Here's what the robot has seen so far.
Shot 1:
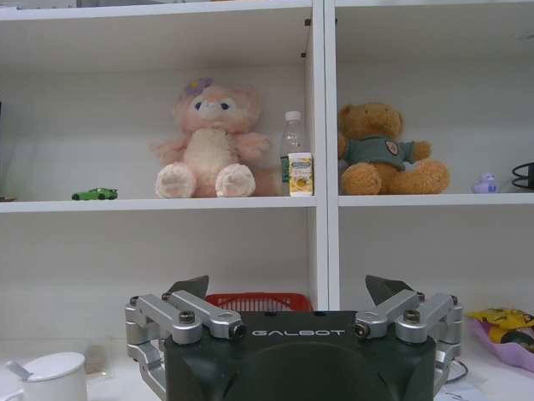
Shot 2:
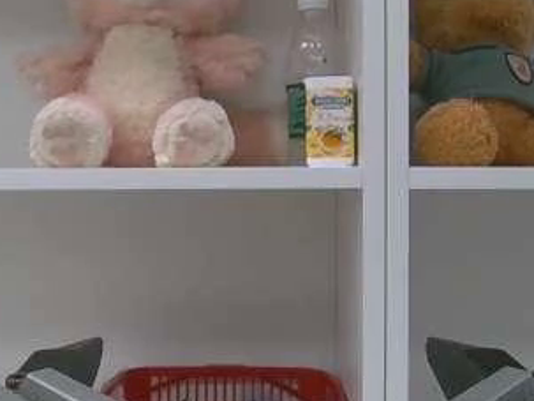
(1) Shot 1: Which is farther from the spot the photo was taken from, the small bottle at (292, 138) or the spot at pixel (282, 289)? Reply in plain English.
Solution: The spot at pixel (282, 289) sits farther back.
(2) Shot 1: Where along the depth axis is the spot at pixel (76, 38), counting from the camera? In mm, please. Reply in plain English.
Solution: I'd estimate 665 mm.
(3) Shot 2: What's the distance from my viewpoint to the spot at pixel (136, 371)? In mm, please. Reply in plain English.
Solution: The camera is 794 mm from the spot at pixel (136, 371).
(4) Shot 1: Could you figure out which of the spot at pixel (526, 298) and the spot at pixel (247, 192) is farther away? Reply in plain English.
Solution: The spot at pixel (526, 298) sits farther back.
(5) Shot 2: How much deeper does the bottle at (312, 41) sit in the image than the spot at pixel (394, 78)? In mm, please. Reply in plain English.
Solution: Estimated 114 mm.
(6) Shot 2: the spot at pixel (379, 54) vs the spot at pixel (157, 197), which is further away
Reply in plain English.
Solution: Farther: the spot at pixel (157, 197)
